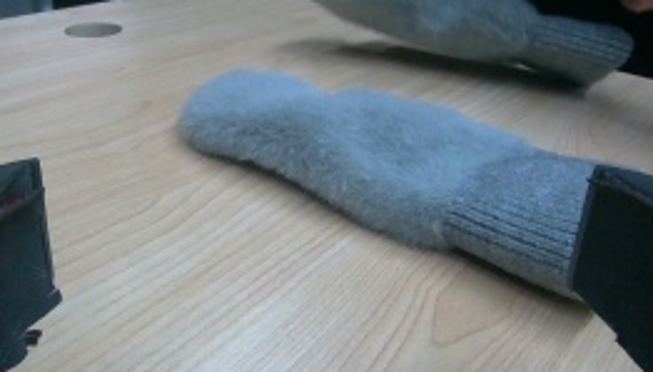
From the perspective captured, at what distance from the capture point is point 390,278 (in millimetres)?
209

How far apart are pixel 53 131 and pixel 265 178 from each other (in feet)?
0.41

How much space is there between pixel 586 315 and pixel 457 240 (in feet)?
0.16

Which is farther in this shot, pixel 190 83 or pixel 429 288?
pixel 190 83

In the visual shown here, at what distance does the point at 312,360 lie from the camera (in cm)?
17.0

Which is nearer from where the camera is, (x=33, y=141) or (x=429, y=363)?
(x=429, y=363)

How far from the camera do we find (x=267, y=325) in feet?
0.59

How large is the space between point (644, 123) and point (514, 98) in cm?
7.8

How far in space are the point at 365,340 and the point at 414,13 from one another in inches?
10.96

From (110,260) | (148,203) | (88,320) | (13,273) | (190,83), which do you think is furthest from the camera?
(190,83)

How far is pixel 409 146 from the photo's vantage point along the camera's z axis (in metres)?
0.24

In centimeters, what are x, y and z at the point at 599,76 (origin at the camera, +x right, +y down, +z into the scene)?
(19.0, -7.8, 40.2)

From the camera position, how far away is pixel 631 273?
8.8 centimetres

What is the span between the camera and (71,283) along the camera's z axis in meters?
0.18

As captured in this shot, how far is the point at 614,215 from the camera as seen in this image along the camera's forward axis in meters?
0.09

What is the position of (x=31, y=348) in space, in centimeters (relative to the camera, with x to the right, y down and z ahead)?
(-9.1, 5.0, 15.8)

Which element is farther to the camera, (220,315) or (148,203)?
(148,203)

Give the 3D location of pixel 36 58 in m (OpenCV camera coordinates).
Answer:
(-0.219, -0.096, 0.381)

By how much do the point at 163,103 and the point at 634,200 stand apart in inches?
11.39

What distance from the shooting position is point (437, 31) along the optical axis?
1.299ft

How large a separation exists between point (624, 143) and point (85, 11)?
0.47 m

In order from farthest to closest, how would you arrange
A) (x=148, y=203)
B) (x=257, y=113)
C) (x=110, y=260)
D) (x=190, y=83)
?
(x=190, y=83) > (x=257, y=113) > (x=148, y=203) > (x=110, y=260)

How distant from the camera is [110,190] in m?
0.24
